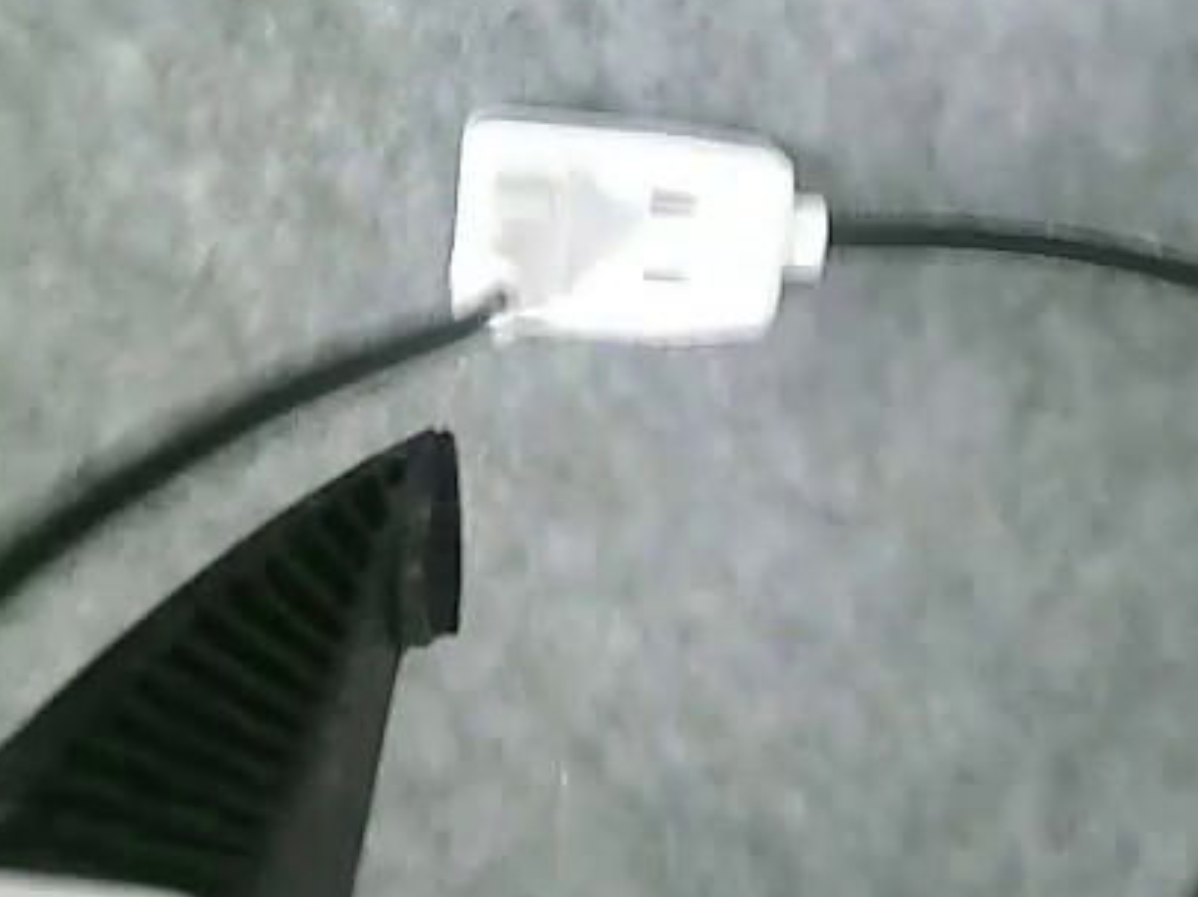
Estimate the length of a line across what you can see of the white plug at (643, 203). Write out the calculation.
True size ≈ 3.3 cm
Endpoints: (630, 341), (651, 126)
Size in pixels = sqrt((651 - 630)^2 + (341 - 126)^2) = 216 px
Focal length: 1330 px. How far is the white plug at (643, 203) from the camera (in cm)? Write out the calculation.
Distance = focal length * true size / size in pixels = 1330 * 3.3 / 216 = 20.3 cm
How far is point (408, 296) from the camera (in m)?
0.22
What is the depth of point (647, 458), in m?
0.23
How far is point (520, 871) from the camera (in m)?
0.25
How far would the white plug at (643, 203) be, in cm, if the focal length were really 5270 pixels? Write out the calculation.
Distance = focal length * true size / size in pixels = 5270 * 3.3 / 216 = 80.5 cm
